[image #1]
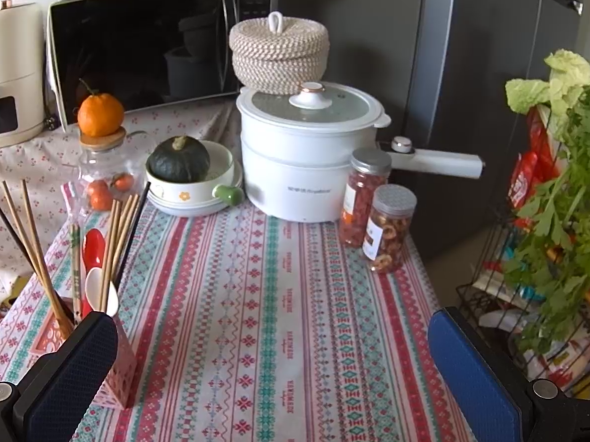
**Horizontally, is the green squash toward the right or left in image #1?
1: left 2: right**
1

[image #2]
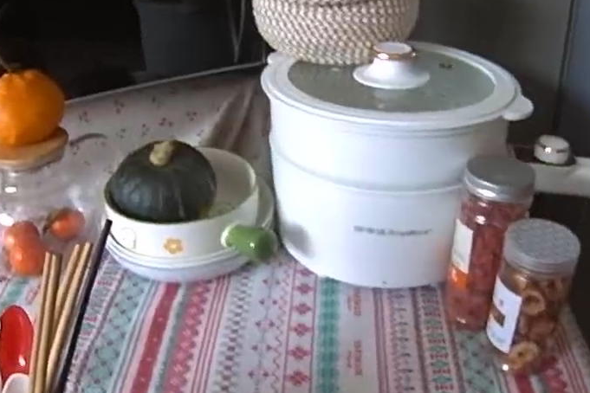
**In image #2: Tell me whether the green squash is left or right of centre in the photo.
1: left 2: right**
1

